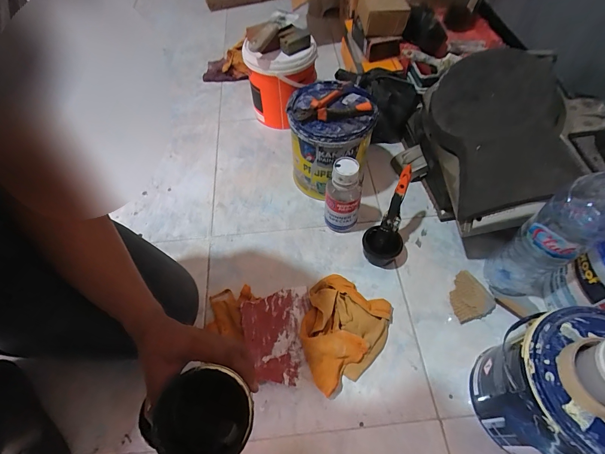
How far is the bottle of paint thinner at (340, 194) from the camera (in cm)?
67.9
